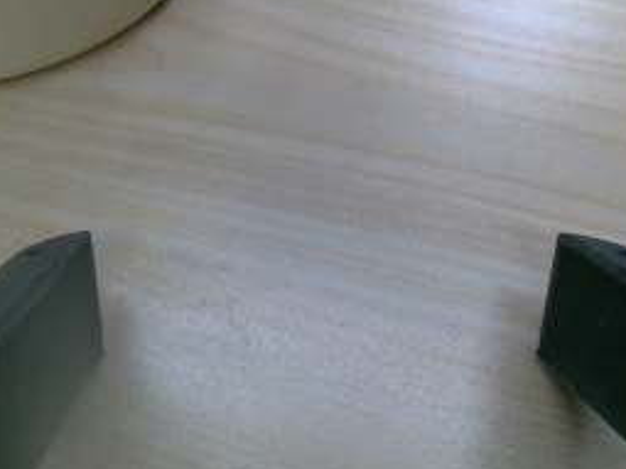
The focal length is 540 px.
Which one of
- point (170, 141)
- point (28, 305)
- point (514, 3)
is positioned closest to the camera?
point (28, 305)

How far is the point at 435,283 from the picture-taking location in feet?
0.46

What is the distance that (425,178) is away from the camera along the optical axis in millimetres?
152

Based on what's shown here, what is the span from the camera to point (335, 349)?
0.432ft

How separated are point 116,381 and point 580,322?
3.94 inches

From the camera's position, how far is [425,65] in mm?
169

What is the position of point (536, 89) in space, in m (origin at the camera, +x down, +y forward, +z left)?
(-0.044, 0.167, -0.068)

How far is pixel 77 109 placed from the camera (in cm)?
15.7

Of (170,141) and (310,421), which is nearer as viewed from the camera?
(310,421)

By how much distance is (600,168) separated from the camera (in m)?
0.16

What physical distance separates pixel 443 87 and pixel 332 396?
0.10 metres

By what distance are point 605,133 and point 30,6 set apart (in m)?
0.17

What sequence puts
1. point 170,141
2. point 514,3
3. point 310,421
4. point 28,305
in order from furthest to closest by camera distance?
point 514,3 > point 170,141 > point 310,421 > point 28,305

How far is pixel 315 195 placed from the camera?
0.487ft

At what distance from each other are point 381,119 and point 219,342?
0.263ft

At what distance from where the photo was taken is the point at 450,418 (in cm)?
12.7

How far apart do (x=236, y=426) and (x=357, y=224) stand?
0.196ft

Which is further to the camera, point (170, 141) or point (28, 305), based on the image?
point (170, 141)

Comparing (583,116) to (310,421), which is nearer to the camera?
(310,421)

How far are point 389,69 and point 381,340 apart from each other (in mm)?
85

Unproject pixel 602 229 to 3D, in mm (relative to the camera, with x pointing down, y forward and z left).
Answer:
(-1, 149, -77)

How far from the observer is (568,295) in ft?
0.32

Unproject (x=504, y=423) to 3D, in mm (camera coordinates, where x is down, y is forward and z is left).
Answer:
(44, 127, -44)
